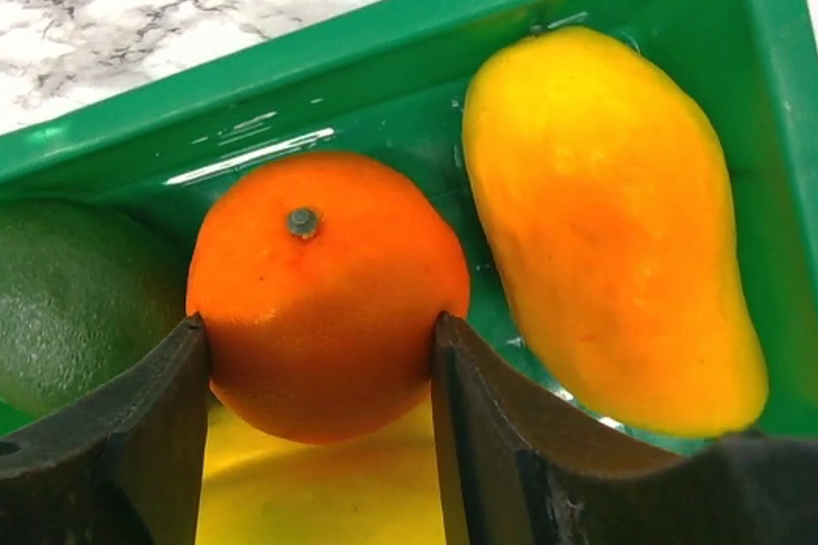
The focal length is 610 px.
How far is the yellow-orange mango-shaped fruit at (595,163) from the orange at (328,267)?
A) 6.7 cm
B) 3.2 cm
A) 6.7 cm
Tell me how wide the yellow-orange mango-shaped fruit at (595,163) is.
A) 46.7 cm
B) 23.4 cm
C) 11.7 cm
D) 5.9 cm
D) 5.9 cm
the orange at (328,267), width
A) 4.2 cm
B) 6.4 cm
B) 6.4 cm
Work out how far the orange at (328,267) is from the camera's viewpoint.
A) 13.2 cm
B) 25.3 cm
A) 13.2 cm
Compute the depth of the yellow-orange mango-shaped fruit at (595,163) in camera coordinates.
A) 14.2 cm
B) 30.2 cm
A) 14.2 cm
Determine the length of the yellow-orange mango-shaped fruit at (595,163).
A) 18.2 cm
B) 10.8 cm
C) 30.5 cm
B) 10.8 cm
